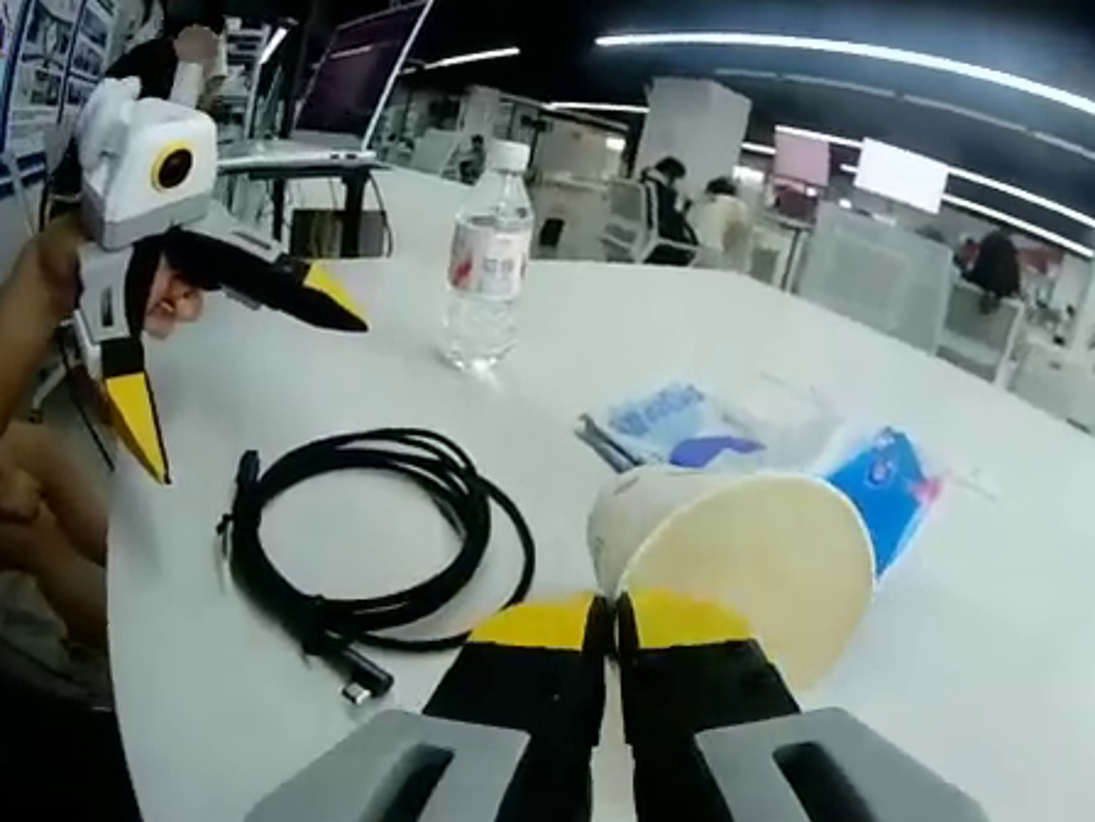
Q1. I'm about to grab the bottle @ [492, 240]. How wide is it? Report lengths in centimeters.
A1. 5.5 cm.

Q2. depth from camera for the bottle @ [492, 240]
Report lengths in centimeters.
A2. 35.8 cm.

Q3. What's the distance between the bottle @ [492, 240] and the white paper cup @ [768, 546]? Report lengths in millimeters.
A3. 299 mm.

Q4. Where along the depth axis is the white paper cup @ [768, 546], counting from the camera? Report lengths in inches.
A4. 4.6 in.

